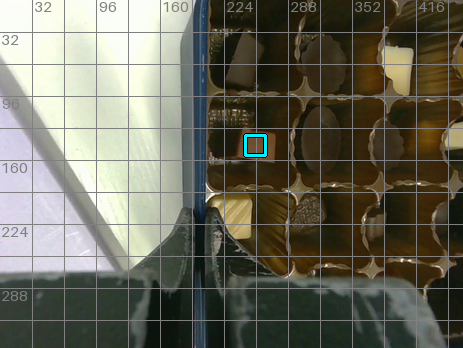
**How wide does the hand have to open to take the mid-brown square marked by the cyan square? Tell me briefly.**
Probably around 13 mm.

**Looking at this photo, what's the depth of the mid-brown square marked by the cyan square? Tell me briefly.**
Approximately 139 mm.

